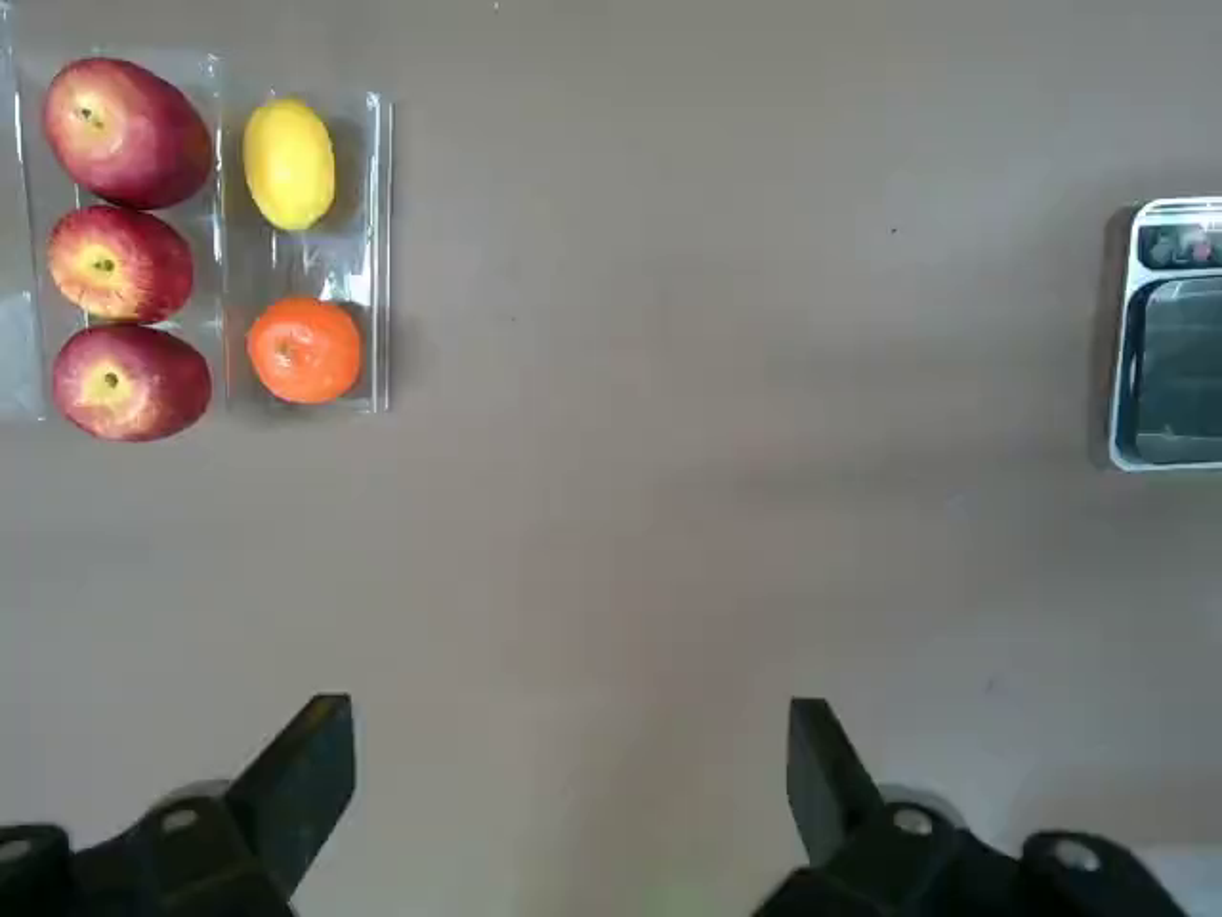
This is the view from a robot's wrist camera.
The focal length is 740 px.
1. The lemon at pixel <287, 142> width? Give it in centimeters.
My estimate is 5.6 centimeters.
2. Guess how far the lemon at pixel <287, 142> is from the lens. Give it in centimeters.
The lemon at pixel <287, 142> sits about 46.8 centimeters away.
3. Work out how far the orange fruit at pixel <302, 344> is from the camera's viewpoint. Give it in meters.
0.494 meters from the camera.
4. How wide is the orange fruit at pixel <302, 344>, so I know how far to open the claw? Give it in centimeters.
Best guess: 7.2 centimeters.
